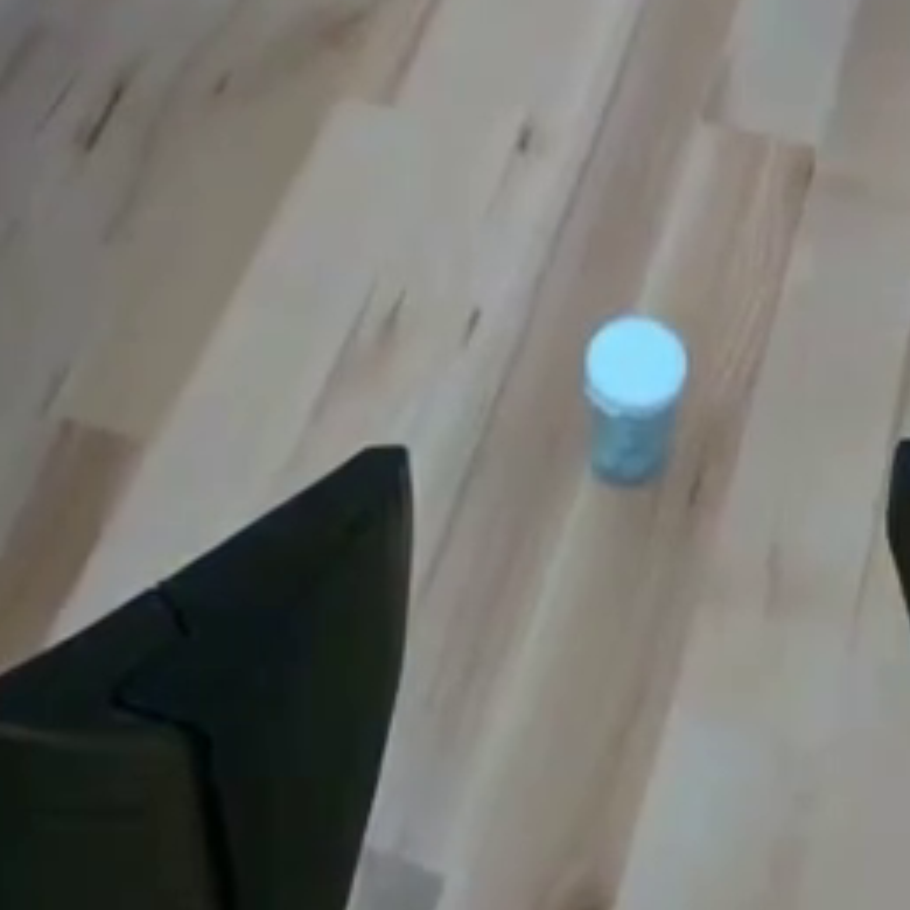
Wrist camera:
The camera's distance to the bluish bottle seen at (635, 397) comes out to 29.6 cm.
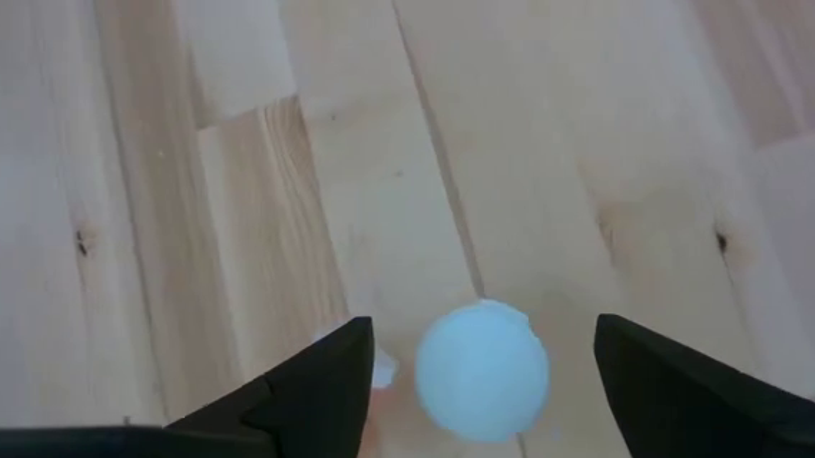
The camera's distance to the pale cap seen at (479, 369) comes out to 8.4 cm.
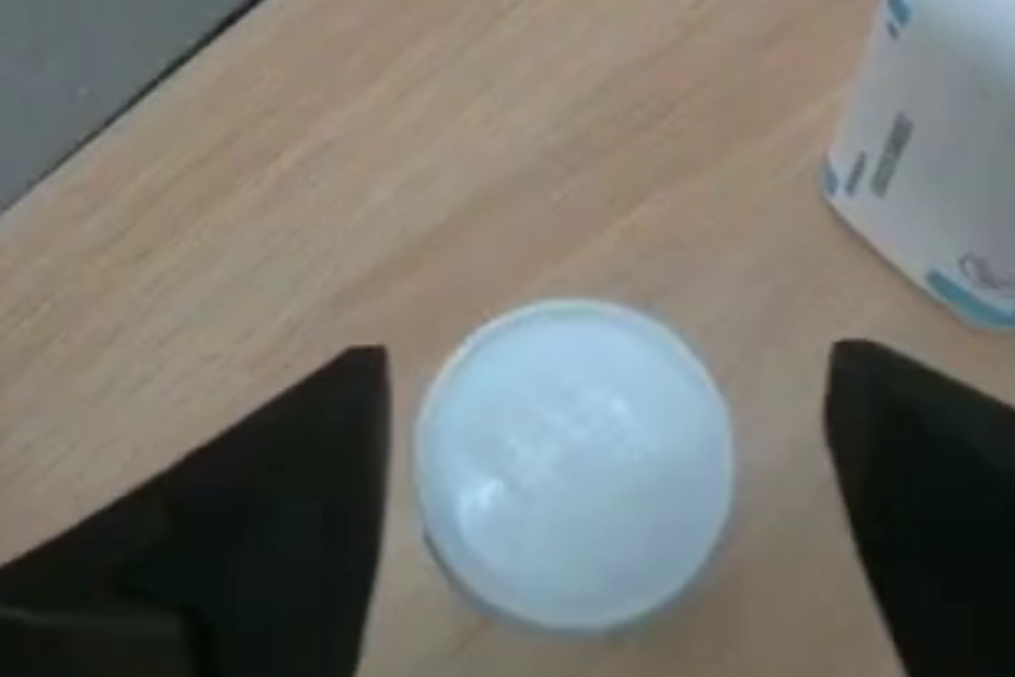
The camera's distance to the small white-capped bottle seen at (573, 461) comes out to 8.3 cm.
